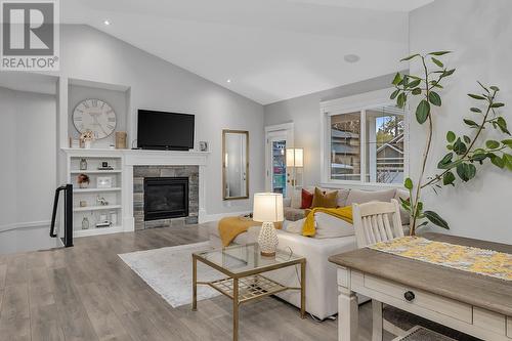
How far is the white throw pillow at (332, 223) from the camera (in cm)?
283.0
